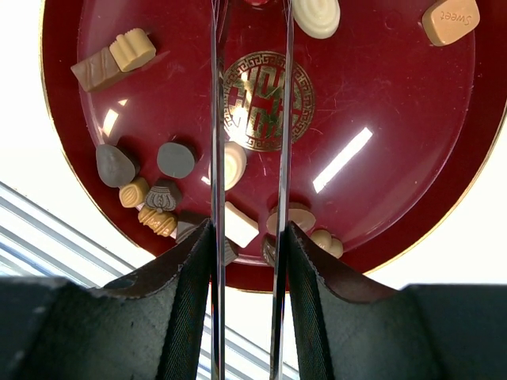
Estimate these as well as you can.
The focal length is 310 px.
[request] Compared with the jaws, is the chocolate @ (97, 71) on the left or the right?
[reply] left
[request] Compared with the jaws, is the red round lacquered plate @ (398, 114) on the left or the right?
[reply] right
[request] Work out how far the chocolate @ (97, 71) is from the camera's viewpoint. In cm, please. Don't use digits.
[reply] twenty-one centimetres
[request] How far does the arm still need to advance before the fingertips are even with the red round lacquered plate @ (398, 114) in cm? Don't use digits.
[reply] ten centimetres
